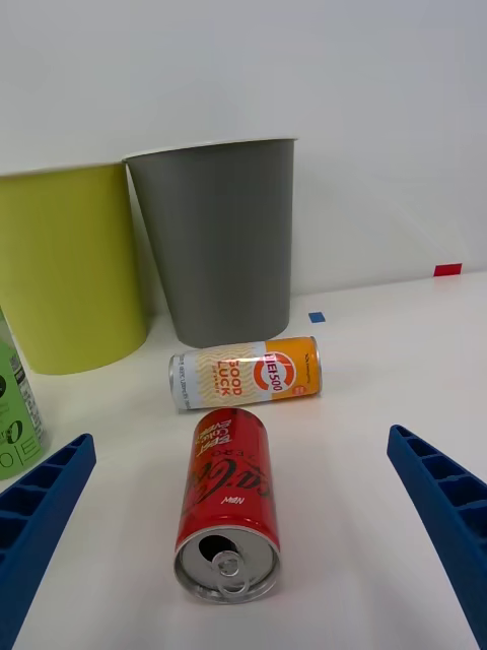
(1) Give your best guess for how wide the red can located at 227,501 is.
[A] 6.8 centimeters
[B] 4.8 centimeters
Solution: [B] 4.8 centimeters
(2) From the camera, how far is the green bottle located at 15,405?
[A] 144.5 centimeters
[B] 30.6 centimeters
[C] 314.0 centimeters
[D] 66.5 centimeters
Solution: [B] 30.6 centimeters
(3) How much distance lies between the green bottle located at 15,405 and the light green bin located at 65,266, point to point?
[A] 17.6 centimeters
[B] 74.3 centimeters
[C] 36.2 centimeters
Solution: [A] 17.6 centimeters
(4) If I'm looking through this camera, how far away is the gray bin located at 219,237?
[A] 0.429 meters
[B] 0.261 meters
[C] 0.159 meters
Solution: [A] 0.429 meters
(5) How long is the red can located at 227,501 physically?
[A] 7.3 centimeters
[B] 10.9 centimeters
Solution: [B] 10.9 centimeters
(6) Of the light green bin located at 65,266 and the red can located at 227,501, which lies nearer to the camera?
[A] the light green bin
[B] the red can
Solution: [B] the red can
